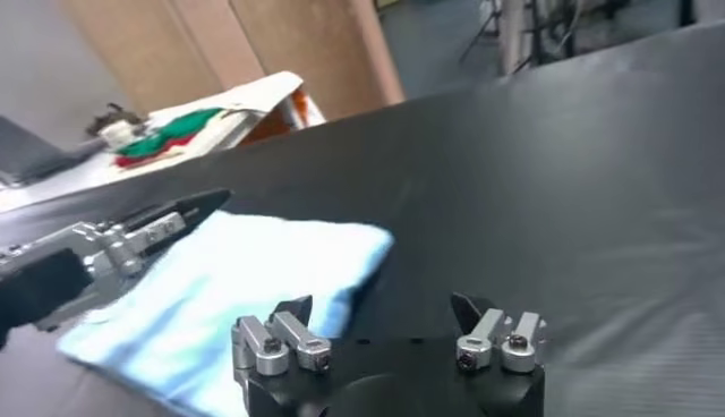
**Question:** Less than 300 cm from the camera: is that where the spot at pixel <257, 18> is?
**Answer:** Yes.

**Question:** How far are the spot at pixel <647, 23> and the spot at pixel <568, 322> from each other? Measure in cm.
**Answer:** Straight line: 310.3 cm.

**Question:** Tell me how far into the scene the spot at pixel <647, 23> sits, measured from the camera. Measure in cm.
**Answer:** About 242.5 cm from the camera.

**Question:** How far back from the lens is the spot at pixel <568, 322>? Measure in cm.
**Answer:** Somewhere near 21.9 cm.

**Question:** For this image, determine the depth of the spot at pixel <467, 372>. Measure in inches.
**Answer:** About 5.7 in from the camera.

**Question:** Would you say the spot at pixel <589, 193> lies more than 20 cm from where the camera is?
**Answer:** Yes.

